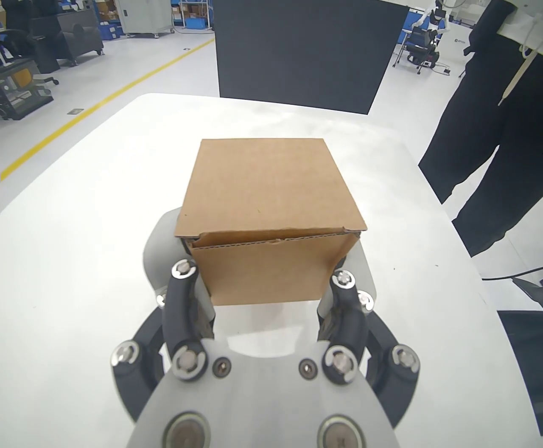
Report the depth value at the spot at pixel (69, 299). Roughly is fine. Maybe 0.18 m.
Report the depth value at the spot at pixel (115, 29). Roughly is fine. Maybe 4.28 m.
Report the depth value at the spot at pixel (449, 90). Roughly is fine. Maybe 3.33 m.
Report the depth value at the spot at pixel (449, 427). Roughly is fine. Maybe 0.13 m.
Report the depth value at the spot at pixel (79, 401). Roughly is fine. Maybe 0.13 m.
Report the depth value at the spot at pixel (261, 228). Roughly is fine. Maybe 0.09 m.
